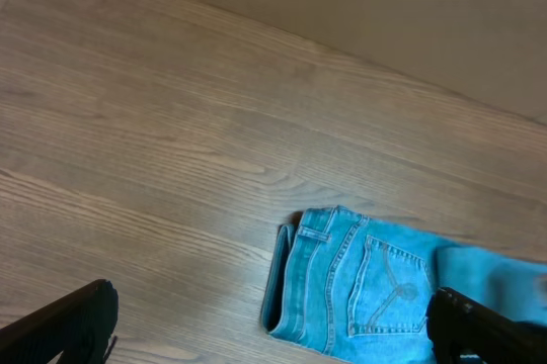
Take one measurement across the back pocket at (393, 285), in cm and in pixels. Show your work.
Real span ≈ 12.7 cm
Endpoints: (380, 333), (404, 251)
Span in pixels = √((404 - 380)² + (333 - 251)²) = 85 px
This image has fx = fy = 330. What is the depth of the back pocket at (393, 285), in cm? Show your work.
Depth = focal length · real span / span in pixels = 330 · 12.7 / 85 = 49.3 cm
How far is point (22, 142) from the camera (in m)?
0.477
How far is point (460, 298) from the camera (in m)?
0.082
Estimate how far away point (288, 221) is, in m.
0.511
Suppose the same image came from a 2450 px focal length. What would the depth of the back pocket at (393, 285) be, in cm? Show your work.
Depth = focal length · real span / span in pixels = 2450 · 12.7 / 85 = 366.1 cm
